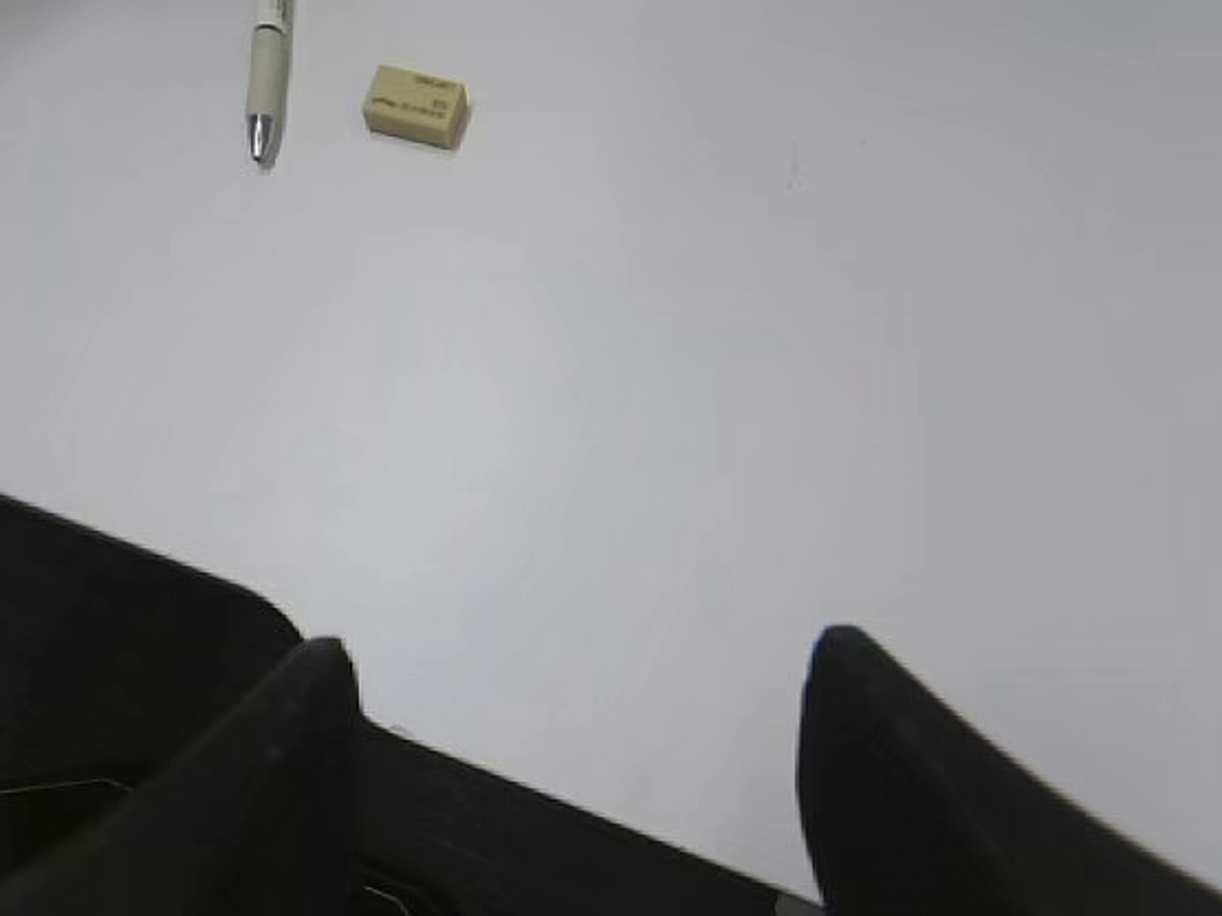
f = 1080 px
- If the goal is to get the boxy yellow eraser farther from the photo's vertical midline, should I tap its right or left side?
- Right.
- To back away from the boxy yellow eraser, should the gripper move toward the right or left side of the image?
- Right.
